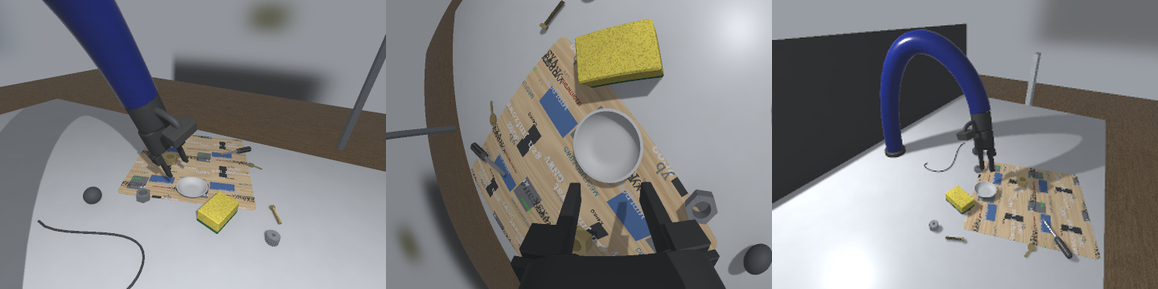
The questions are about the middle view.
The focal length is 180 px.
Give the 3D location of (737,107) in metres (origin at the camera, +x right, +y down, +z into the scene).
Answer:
(0.157, -0.038, 0.130)

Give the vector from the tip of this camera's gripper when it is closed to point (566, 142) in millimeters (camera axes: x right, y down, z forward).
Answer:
(-41, -40, 100)

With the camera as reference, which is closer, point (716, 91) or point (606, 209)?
point (716, 91)

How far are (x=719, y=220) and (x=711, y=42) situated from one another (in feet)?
0.650

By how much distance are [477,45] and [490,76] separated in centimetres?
12.6

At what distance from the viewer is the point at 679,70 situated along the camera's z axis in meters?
0.157

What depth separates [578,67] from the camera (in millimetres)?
180

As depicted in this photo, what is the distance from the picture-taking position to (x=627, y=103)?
0.627 ft

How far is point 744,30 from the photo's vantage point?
4.22 inches

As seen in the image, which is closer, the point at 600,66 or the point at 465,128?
the point at 600,66

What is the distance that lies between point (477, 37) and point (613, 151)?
423 millimetres

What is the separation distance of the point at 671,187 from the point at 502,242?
406mm

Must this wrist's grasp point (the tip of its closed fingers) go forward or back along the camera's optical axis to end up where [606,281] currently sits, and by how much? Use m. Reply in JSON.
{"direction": "back", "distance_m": 0.097}

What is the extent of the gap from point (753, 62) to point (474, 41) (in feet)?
1.750

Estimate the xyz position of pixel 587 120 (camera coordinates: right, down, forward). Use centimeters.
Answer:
(0.9, -2.6, 20.2)

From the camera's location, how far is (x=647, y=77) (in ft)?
0.562

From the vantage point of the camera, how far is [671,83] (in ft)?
0.537

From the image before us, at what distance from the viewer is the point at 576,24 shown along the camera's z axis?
0.211m

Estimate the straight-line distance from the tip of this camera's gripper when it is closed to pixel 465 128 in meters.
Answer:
0.405

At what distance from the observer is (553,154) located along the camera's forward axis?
0.824ft

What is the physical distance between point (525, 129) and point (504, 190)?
0.451 feet

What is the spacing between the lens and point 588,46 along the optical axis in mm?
171

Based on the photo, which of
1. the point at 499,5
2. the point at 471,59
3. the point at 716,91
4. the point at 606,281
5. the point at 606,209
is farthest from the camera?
the point at 471,59

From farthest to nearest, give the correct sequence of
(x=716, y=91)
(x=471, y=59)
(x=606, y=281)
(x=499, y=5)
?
(x=471, y=59)
(x=499, y=5)
(x=716, y=91)
(x=606, y=281)

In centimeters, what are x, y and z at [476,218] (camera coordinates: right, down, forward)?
(-155.7, 108.9, 227.0)

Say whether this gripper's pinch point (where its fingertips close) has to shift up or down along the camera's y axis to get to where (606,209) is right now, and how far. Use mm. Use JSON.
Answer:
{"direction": "down", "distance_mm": 46}

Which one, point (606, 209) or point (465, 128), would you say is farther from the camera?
point (465, 128)
